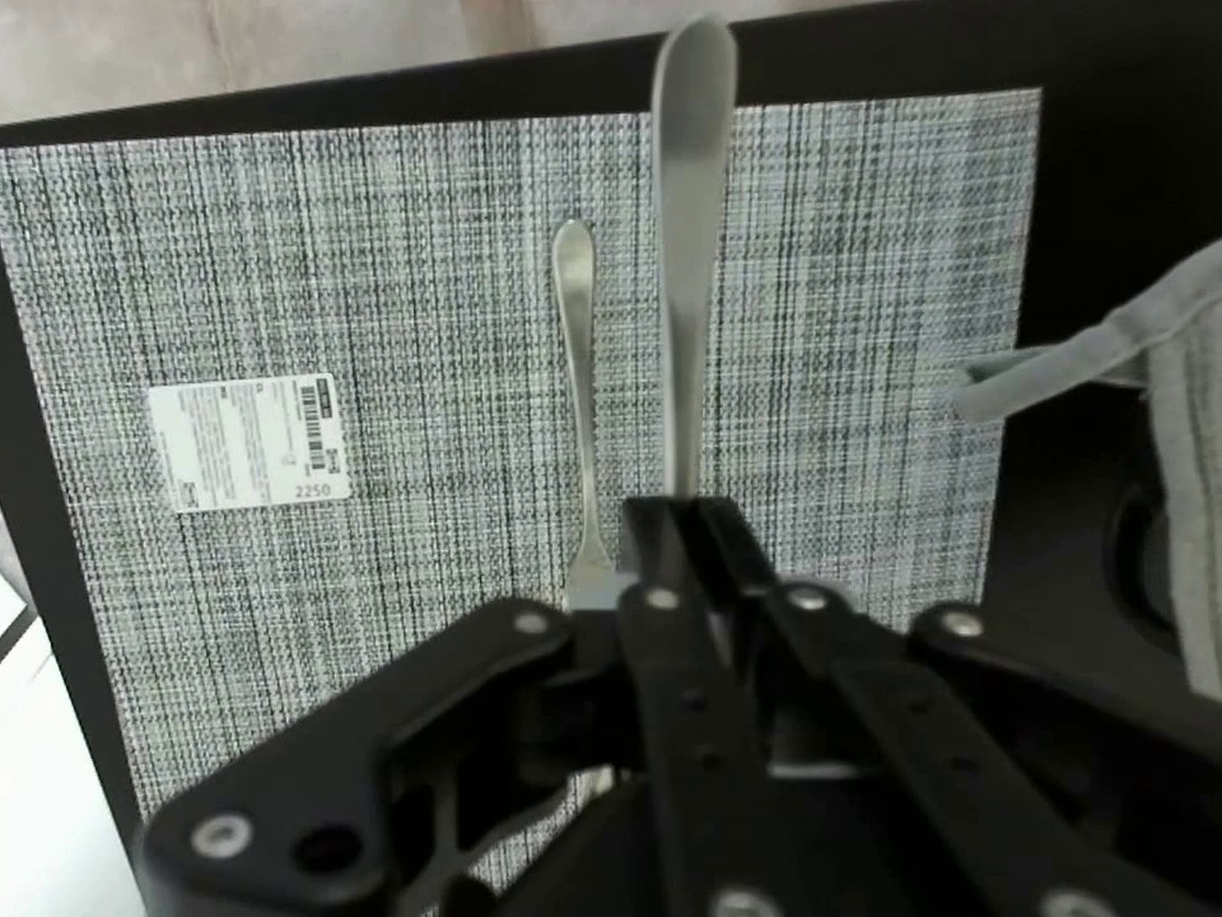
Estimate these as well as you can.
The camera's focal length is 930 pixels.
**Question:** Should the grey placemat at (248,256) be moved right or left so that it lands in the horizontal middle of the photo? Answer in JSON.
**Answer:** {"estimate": "right"}

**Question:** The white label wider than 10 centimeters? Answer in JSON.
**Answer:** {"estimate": false}

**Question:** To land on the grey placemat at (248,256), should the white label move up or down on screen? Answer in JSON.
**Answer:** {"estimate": "up"}

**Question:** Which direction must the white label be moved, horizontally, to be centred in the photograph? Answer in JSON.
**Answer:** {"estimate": "right"}

